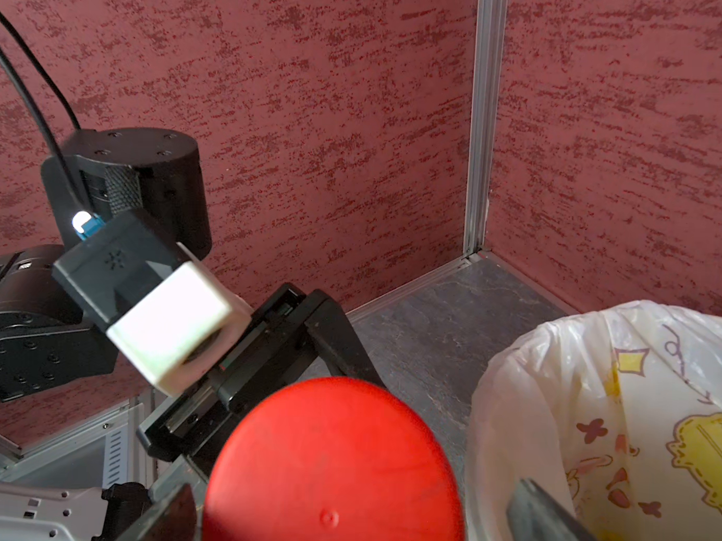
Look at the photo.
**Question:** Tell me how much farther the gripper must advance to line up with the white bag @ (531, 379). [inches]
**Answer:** around 5.1 inches

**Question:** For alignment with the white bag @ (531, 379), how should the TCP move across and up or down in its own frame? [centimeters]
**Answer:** 12.2 centimeters right and 6.0 centimeters down

